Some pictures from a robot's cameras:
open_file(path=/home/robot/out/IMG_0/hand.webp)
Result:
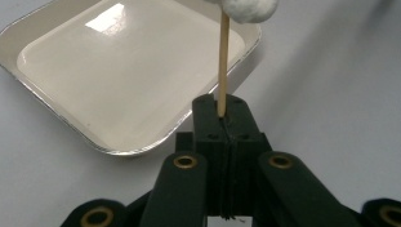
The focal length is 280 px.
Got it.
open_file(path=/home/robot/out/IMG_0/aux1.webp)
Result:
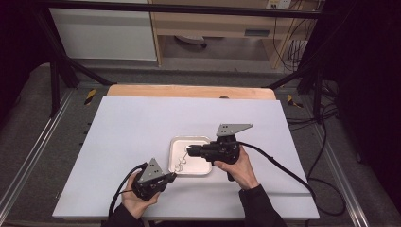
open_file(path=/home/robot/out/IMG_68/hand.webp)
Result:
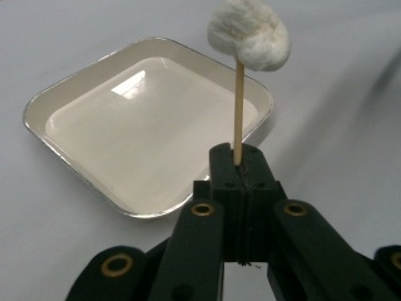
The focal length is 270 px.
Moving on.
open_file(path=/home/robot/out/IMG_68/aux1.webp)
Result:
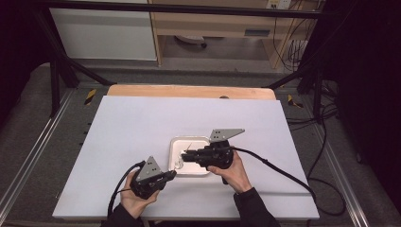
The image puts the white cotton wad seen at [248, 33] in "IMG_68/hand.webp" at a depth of 8 centimetres.
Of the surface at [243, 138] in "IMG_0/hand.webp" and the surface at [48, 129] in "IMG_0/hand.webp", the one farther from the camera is the surface at [48, 129] in "IMG_0/hand.webp".
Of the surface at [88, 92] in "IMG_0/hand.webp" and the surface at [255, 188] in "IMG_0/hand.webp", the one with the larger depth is the surface at [88, 92] in "IMG_0/hand.webp".
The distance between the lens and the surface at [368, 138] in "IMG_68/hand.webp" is 22 centimetres.
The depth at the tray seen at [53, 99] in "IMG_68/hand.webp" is 22 centimetres.
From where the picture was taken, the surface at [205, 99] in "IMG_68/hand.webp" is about 24 centimetres away.
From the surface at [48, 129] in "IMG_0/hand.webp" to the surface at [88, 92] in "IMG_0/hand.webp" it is 3 centimetres.
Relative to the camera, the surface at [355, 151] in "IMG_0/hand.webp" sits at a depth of 17 centimetres.
